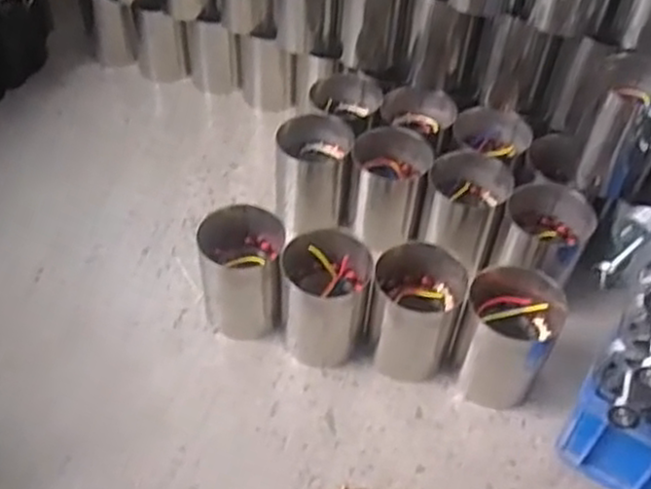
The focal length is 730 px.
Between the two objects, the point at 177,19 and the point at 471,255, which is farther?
the point at 177,19

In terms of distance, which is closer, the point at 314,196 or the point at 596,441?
the point at 596,441

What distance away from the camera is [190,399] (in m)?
0.98

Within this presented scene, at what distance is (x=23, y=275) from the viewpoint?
3.540 feet

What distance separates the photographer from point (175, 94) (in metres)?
1.45

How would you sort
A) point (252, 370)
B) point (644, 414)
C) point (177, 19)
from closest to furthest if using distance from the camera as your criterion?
point (644, 414), point (252, 370), point (177, 19)

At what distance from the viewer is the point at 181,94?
4.765ft

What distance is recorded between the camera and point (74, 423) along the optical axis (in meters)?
0.93

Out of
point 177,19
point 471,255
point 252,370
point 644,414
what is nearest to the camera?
point 644,414

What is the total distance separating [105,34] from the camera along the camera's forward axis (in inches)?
56.20

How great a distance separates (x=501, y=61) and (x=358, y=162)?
276mm

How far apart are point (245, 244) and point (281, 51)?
445 mm

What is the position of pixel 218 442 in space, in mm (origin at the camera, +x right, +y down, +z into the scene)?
(-138, 256, 933)

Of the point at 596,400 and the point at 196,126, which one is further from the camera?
the point at 196,126

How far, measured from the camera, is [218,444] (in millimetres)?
931

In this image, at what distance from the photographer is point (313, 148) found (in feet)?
3.74

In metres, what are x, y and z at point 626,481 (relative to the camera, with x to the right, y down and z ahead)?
(0.362, 0.286, 0.897)

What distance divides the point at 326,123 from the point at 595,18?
1.327ft

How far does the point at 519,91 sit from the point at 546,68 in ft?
0.19

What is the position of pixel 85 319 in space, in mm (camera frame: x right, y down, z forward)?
(-350, 109, 1041)

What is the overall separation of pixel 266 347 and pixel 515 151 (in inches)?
19.77

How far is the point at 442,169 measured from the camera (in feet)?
3.58

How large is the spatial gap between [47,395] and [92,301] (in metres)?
0.17
